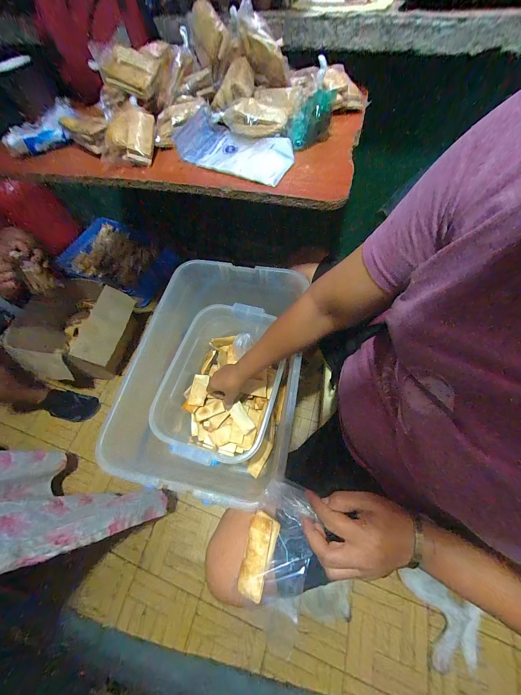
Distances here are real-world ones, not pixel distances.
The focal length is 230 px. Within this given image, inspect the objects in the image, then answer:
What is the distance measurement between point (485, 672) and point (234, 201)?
4.324ft

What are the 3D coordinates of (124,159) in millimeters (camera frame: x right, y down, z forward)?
(-250, -345, 426)

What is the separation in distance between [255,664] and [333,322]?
954 millimetres

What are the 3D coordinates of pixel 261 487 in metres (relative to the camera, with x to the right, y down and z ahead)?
(0.002, 0.333, 0.552)

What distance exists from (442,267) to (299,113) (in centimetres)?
42.5

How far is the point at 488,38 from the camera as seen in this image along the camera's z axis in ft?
1.386

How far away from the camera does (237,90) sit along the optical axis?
40.2cm

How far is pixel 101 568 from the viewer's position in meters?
0.738

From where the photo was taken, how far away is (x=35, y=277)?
72.2 cm

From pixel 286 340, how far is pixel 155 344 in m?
0.325

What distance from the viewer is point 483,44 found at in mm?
426

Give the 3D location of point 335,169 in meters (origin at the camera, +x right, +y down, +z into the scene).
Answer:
(0.128, -0.303, 0.396)

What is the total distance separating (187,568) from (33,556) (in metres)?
0.550

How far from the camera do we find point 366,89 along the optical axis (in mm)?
468

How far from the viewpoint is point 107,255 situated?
1159mm

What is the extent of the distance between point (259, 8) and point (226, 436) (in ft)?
2.592

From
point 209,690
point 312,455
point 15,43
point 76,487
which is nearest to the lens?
point 312,455

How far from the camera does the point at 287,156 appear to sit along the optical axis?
394mm

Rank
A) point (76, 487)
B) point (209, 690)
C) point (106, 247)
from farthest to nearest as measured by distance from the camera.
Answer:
point (106, 247)
point (76, 487)
point (209, 690)

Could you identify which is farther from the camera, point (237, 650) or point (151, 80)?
point (237, 650)

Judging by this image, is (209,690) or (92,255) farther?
(92,255)

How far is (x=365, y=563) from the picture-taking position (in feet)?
0.778

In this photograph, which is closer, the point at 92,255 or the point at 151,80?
the point at 151,80
